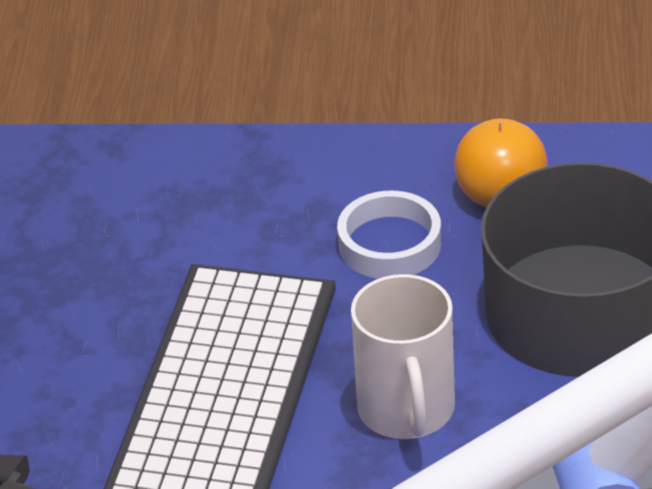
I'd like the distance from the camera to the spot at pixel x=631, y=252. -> ~2.48 m
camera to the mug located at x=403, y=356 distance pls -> ~2.27 m
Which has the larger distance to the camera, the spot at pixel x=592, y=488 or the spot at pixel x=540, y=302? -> the spot at pixel x=540, y=302
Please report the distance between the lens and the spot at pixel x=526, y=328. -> ~2.36 m
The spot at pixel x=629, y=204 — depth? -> ~2.45 m
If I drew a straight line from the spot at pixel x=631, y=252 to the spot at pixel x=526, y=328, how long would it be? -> ~0.17 m
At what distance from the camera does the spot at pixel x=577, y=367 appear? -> ~2.37 m
